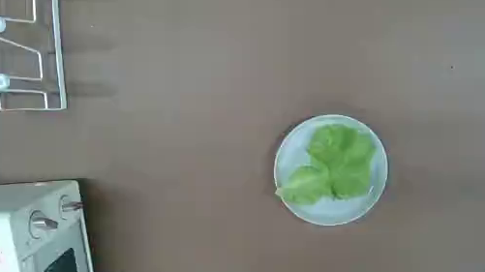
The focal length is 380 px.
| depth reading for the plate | 25 inches. |
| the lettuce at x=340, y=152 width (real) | 4 inches. |
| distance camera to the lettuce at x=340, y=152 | 24 inches. |
